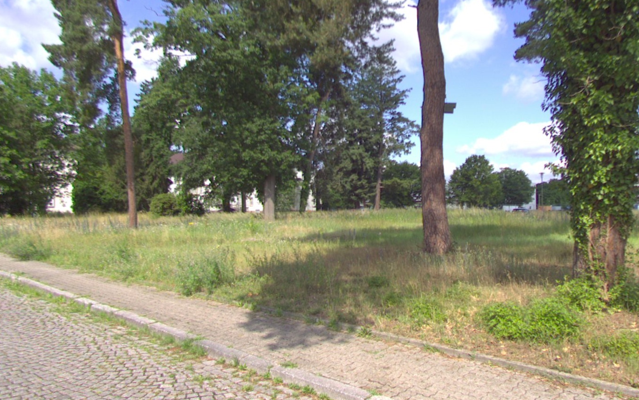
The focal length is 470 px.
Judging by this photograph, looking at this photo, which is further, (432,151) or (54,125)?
(54,125)

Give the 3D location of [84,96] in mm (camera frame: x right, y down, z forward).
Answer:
(-12727, -5450, 26527)

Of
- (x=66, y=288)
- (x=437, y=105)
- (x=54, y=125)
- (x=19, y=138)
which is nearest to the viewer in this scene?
(x=66, y=288)

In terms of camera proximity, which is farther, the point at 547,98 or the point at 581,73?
the point at 547,98

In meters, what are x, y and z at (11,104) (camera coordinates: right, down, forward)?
(-33.40, -10.11, 53.63)

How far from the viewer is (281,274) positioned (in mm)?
9041

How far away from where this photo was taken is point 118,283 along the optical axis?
31.8ft

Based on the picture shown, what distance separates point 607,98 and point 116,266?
30.6 feet

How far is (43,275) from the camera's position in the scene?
11.2 metres

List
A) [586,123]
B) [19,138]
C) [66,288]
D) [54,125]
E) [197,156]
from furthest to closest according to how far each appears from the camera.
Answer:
1. [197,156]
2. [54,125]
3. [19,138]
4. [66,288]
5. [586,123]

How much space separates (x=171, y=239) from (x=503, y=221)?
55.2 feet

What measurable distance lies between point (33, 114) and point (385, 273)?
5555 cm

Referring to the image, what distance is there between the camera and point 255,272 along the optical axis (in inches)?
346

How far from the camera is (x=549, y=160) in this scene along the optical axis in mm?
5587

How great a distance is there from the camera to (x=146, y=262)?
1081 cm

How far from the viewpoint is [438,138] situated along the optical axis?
11645mm

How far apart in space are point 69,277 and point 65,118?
170 ft

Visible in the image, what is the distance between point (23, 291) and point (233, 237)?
11.9 meters

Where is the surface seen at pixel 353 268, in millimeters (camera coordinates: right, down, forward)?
(674, 1311, 9174)

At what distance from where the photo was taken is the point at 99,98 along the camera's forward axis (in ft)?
89.5

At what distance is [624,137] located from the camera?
5030 mm

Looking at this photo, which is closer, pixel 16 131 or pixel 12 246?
pixel 12 246

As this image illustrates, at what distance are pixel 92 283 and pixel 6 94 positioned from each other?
143 ft
